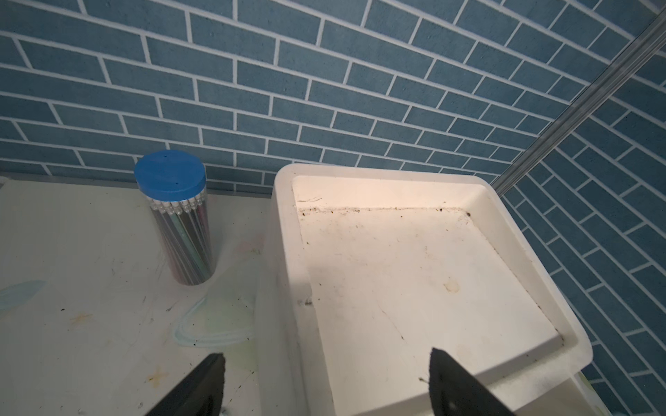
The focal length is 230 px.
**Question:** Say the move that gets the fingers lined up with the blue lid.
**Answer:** left: 0.171 meters and up: 0.017 meters

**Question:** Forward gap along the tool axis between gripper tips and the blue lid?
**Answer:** 0.190 meters

